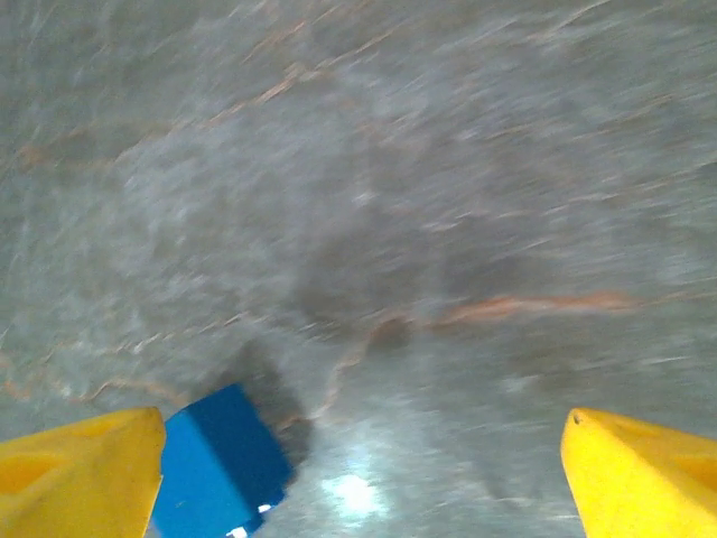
Estimate, in the real 3D scene, the distance from the surface at <463, 100> to the surface at <682, 86>.
=> 6.4 centimeters
What's the length of the vector from the surface at <46, 280> to the surface at <528, 271>?
=> 19.3 centimeters
checking depth order, the surface at <528, 271> or the surface at <46, 280> nearer the camera?
=> the surface at <528, 271>
The surface at <379, 393> is how far from the camera?
=> 15.0 centimeters
